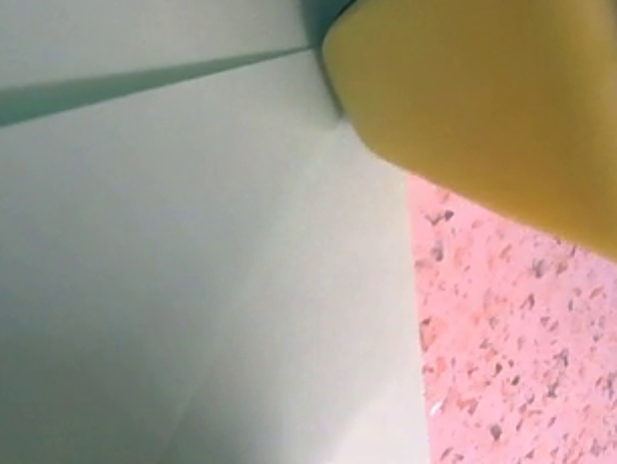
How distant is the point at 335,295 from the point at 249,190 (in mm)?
20

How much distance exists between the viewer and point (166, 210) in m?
0.081

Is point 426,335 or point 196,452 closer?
point 196,452

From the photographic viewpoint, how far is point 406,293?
0.107 m

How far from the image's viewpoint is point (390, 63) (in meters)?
0.078

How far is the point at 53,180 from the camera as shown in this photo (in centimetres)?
7.2

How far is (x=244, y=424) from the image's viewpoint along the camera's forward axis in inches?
3.66

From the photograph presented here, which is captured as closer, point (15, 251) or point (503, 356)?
point (15, 251)

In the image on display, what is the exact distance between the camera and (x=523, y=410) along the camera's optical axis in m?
0.130

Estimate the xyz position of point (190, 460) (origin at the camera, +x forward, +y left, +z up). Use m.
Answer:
(0.089, 0.014, -0.026)

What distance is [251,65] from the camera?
8.4 cm

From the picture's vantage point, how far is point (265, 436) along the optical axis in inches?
3.75

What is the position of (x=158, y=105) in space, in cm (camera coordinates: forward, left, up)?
(7.8, 1.5, 1.2)

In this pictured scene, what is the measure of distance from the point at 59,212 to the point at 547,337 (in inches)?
3.44

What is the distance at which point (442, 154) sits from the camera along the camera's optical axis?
8.0 centimetres

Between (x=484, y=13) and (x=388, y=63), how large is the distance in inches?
0.62

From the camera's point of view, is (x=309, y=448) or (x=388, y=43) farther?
(x=309, y=448)

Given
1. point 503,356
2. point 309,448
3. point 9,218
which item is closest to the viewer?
point 9,218

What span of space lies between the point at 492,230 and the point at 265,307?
0.135ft

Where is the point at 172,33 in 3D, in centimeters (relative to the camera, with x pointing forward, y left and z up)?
(7.7, 1.3, 1.9)

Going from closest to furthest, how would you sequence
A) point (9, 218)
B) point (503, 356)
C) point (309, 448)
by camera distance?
point (9, 218) < point (309, 448) < point (503, 356)

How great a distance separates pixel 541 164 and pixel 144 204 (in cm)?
3.8
